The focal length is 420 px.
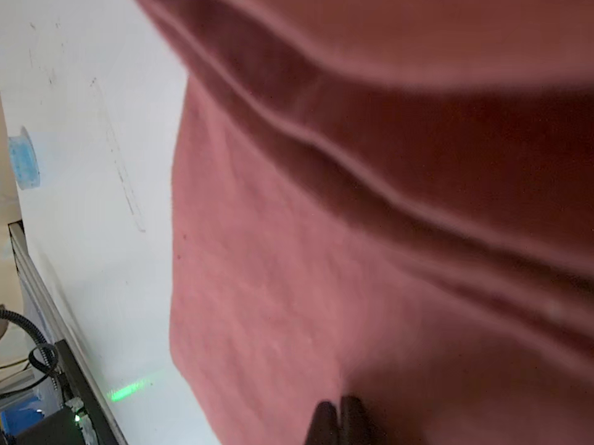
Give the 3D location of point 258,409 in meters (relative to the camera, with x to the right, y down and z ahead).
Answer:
(-0.012, 0.058, 0.146)

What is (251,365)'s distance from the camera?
141mm

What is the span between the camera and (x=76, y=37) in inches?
9.97

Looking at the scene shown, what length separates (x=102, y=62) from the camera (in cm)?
23.2

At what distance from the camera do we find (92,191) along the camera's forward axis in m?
0.305

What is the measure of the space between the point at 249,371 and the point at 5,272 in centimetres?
69.3

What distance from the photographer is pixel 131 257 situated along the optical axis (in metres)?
0.273

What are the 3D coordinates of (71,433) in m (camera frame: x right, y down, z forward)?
(-0.224, 0.198, 0.460)

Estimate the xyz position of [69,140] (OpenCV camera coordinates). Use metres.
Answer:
(-0.166, -0.058, 0.318)

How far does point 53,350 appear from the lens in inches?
20.25

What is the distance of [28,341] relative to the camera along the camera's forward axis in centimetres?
75.8

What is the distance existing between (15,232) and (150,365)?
18.17 inches

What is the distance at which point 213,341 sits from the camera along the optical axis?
15.3cm

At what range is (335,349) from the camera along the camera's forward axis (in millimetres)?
111

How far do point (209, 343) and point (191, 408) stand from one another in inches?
4.95
